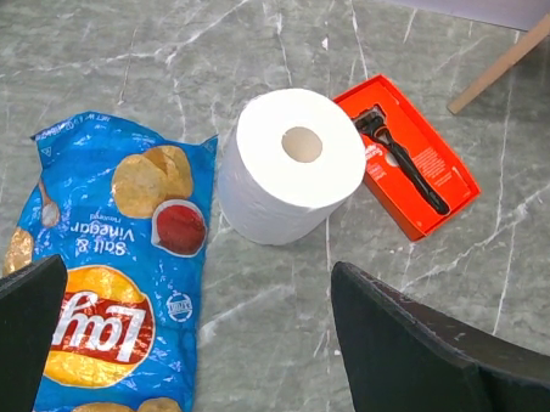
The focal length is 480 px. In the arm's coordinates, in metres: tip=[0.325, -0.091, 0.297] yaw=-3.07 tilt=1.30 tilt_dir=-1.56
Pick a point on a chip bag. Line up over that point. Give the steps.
Chip bag: pixel (114, 308)
Going straight down, the gripper lands at: (144, 361)
Gap right in the image: about -0.027 m
Gap up in the image: about 0.040 m
Image right, in the arm's axes = (cos(yaw), sin(yaw)) = (cos(-3.07), sin(-3.07)) = (-0.997, -0.072)
Image up, in the arm's axes = (-sin(yaw), cos(yaw)) = (0.072, -0.997)
Move = gap right * image right + gap up * image up = -0.027 * (-0.997, -0.072) + 0.040 * (0.072, -0.997) = (0.030, -0.038) m
New position = tip + move = (0.325, -0.091) + (0.030, -0.038) = (0.355, -0.129) m
Distance to move = sqrt(0.030^2 + (-0.038)^2) = 0.048 m
Lined up before moving (within 0.02 m)? 0.048 >= 0.02, so no
